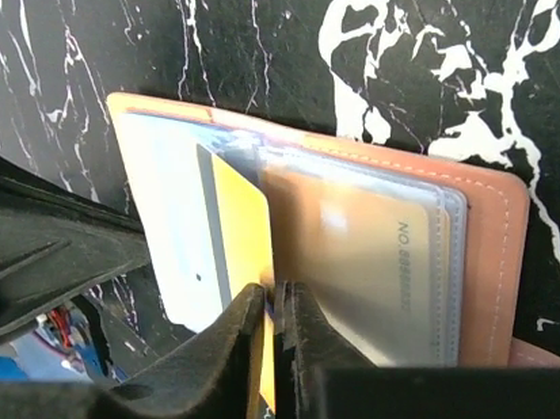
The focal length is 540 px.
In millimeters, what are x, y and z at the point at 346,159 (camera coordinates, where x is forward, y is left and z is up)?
(133, -17, 12)

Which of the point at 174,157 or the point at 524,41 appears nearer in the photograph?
the point at 524,41

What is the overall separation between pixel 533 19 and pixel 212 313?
155 mm

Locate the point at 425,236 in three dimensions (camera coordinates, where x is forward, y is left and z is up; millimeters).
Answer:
(119, -33, -6)

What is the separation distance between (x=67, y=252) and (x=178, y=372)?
0.159 m

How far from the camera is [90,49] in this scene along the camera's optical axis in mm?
217

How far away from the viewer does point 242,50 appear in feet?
0.495

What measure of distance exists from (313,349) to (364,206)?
0.047 m

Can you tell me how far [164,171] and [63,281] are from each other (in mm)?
80

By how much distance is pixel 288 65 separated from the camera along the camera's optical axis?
0.461 ft

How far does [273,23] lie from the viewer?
13.8cm

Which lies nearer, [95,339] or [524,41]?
[524,41]

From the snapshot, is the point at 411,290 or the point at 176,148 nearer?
the point at 411,290

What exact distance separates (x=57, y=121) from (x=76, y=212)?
73 millimetres

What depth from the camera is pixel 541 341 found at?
0.116 m

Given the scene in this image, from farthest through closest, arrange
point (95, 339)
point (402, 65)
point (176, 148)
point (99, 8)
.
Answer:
point (95, 339) → point (99, 8) → point (176, 148) → point (402, 65)

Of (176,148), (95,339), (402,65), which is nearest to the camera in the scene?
(402,65)

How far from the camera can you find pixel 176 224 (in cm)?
19.9

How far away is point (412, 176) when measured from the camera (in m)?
0.119

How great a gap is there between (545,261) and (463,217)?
19 mm

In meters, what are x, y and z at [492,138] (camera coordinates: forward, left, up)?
(0.106, -0.043, 0.014)

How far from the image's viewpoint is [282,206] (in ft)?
0.497

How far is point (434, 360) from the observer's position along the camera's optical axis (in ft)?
0.431
